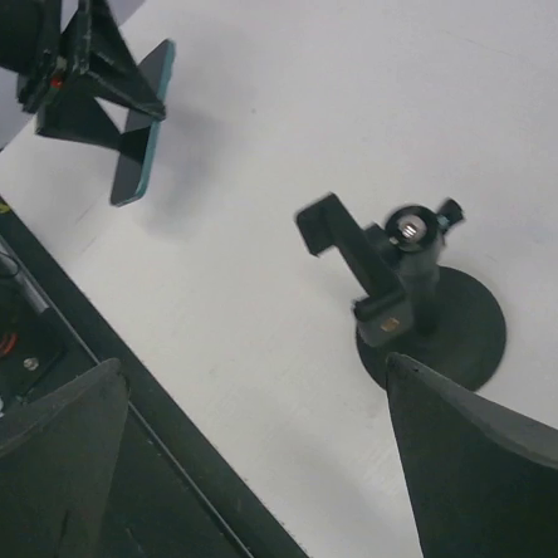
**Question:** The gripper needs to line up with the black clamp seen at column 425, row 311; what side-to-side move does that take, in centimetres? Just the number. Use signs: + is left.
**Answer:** -11.7

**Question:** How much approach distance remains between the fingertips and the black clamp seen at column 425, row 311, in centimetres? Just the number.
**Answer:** 13.6

